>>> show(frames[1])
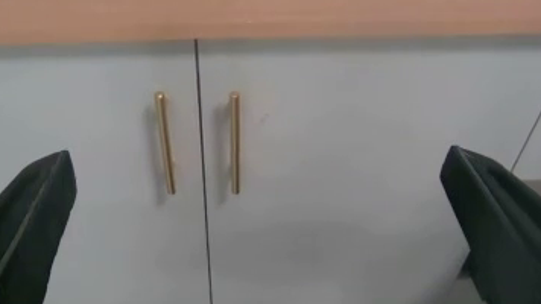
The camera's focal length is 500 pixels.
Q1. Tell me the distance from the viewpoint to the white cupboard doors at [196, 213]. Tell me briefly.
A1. The white cupboard doors at [196, 213] sit 69.0cm from the camera.

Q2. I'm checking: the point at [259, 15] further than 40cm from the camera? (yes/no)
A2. yes

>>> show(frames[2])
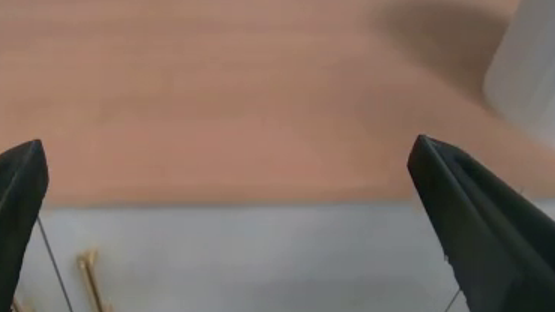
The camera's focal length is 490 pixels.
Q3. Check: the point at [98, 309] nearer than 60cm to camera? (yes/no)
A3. yes

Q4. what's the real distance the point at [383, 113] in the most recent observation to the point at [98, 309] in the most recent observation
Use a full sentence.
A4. The distance from the point at [383, 113] in the most recent observation to the point at [98, 309] in the most recent observation is 32.6cm.

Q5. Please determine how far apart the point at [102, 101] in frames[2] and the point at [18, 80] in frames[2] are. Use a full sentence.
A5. The actual distance between the point at [102, 101] in frames[2] and the point at [18, 80] in frames[2] is close to 9.6cm.

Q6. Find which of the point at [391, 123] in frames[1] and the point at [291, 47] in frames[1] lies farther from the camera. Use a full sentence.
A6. Out of the point at [391, 123] in frames[1] and the point at [291, 47] in frames[1], the one further from the camera is the point at [391, 123] in frames[1].

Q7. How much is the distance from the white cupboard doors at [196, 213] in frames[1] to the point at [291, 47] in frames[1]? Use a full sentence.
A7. The distance from the white cupboard doors at [196, 213] in frames[1] to the point at [291, 47] in frames[1] is 28.5cm.

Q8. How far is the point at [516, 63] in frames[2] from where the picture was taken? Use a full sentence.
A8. The distance between the lens and the point at [516, 63] in frames[2] is 43.5cm.

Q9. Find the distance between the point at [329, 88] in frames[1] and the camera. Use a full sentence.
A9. From the lens, the point at [329, 88] in frames[1] is about 56.8cm away.

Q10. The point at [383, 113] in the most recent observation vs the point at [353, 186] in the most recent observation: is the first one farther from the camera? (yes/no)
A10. yes

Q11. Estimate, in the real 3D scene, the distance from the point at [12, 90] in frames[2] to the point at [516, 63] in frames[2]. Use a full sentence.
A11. The actual distance between the point at [12, 90] in frames[2] and the point at [516, 63] in frames[2] is close to 44.4cm.

